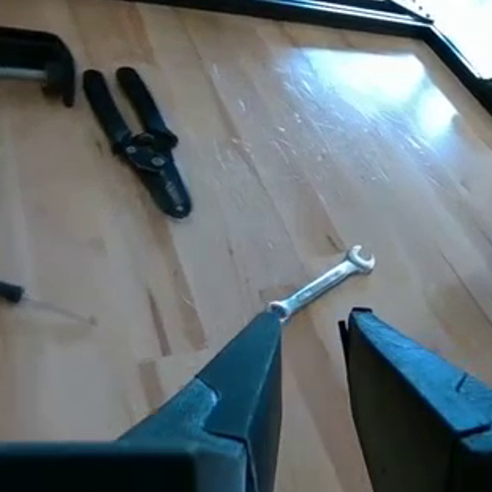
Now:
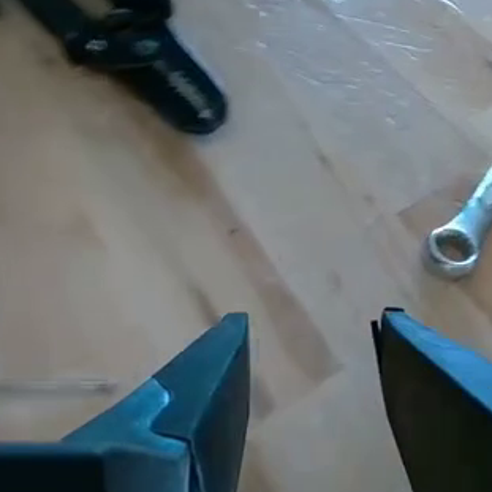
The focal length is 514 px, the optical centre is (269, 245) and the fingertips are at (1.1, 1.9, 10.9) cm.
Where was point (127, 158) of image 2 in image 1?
[129, 216]
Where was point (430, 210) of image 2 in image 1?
[274, 293]
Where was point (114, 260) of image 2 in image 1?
[110, 265]
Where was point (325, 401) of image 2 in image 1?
[196, 358]
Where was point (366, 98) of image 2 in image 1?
[262, 230]
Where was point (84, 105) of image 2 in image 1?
[113, 178]
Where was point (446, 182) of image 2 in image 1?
[286, 283]
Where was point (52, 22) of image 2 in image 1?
[108, 127]
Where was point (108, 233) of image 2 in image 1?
[110, 250]
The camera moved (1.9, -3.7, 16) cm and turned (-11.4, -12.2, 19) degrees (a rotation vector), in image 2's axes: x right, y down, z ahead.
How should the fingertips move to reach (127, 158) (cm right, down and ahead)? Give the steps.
Same point in image 1: (129, 216)
Lens distortion: small
Corrected for the turn = (129, 216) rotated by (11.4, 12.2, -19) degrees = (220, 145)
Shift in x = 220 − 127 = 93 px
Pixels from centre = 220 − 269 = -49 px
Depth = (focal length × move right − pixels from centre × move ahead) / shift = (514 × 1.9 − (-49) × 16) / 93 = (976.6 − (-784)) / 93 = 1760.6 / 93 = 18.9 cm
Right of the camera = (x − centre x) × depth / focal length = (127 − 269) × 18.9 / 514 = -5.2 cm
Down from the camera = (y − centre y) × depth / focal length = (158 − 245) × 18.9 / 514 = -3.2 cm
From the fingertips = (right, down, depth) − fingertips = (-5.2, -3.2, 18.9) − (1.1, 1.9, 10.9) = (-6.3, -5.1, 8.0) cm
Between the fingers? no
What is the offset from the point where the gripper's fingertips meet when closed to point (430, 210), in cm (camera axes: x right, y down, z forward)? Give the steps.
Same point in image 1: (274, 293)
Lens distortion: small
Corrected for the turn = (274, 293) rotated by (11.4, 12.2, -19) degrees = (383, 169)
Shift in x = 383 − 430 = -47 px
Pixels from centre = 383 − 269 = 114 px
Depth = (focal length × move right − pixels from centre × move ahead) / shift = (514 × 1.9 − 114 × 16) / (-47) = (976.6 − 1824) / (-47) = -847.4 / (-47) = 18.0 cm
Right of the camera = (x − centre x) × depth / focal length = (430 − 269) × 18.0 / 514 = 5.6 cm
Down from the camera = (y − centre y) × depth / focal length = (210 − 245) × 18.0 / 514 = -1.2 cm
From the fingertips = (right, down, depth) − fingertips = (5.6, -1.2, 18.0) − (1.1, 1.9, 10.9) = (4.5, -3.1, 7.1) cm
Between the fingers? no
